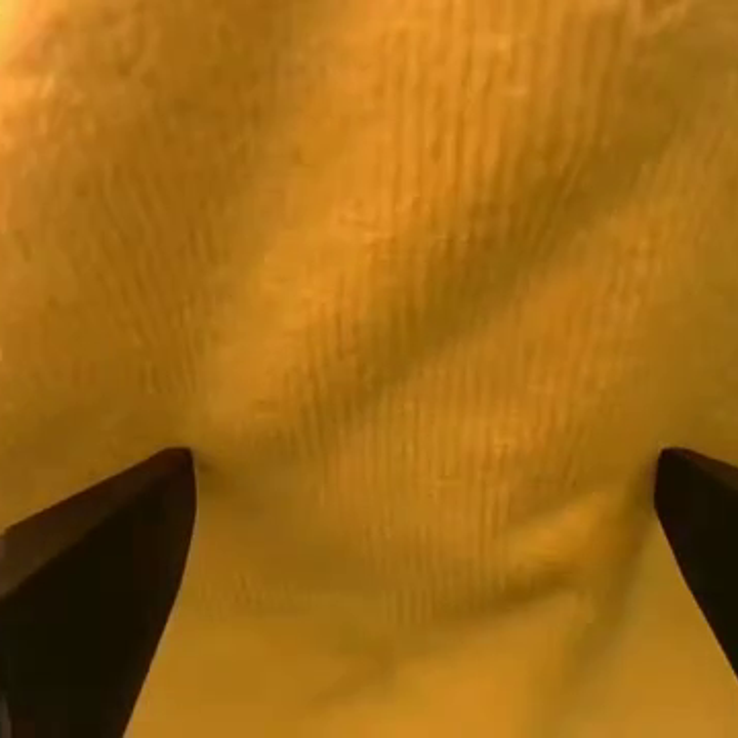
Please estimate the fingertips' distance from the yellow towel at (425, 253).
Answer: 4.1 cm.
